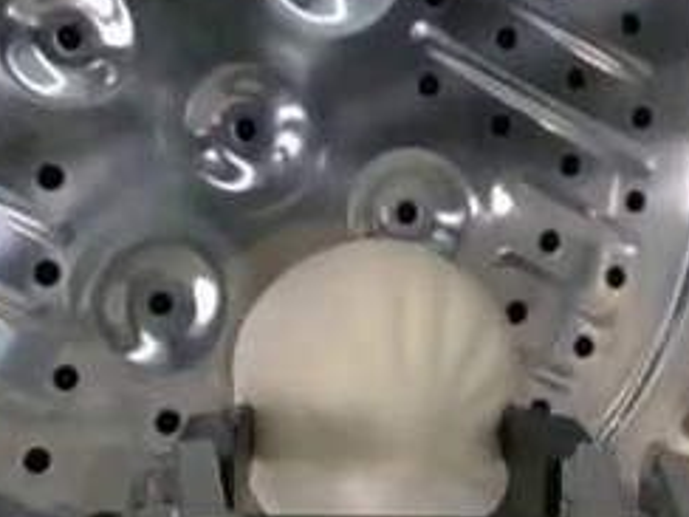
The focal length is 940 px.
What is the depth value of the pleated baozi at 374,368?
9.0 inches
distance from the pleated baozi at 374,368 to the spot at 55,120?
4.1 inches
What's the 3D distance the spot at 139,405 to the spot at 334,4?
4.7 inches
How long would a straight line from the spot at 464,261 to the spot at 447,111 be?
1.7 inches
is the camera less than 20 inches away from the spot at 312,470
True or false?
True
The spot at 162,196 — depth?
9.7 inches
